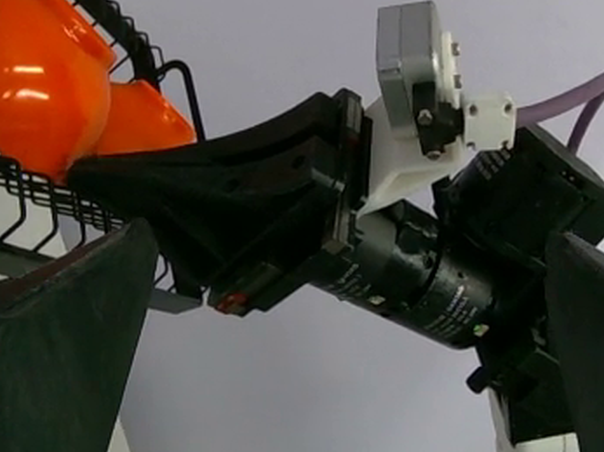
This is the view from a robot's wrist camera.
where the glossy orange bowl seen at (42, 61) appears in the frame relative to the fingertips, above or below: above
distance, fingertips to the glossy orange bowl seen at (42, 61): 21 centimetres
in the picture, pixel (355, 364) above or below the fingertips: below
